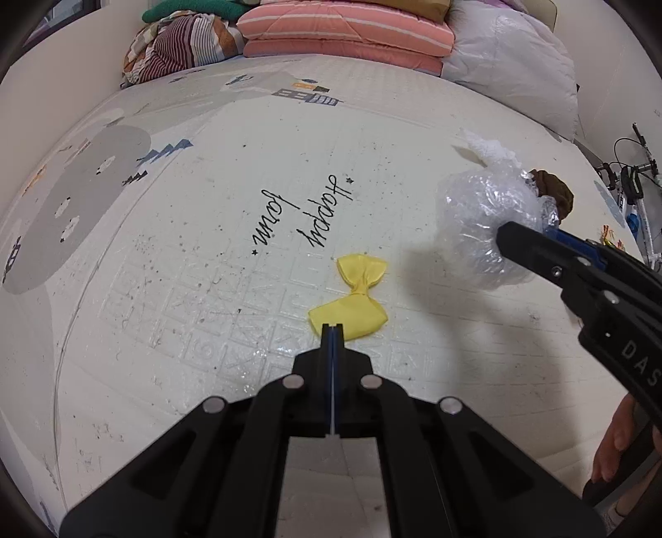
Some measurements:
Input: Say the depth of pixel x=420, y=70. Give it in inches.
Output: roughly 20.0 in
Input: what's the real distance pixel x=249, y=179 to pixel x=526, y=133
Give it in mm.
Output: roughly 595 mm
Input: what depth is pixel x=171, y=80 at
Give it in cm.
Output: roughly 47.4 cm
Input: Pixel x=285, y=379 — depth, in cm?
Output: roughly 7.9 cm
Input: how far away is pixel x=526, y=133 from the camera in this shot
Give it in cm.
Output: roughly 39.3 cm
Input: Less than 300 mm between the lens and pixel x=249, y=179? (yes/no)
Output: yes
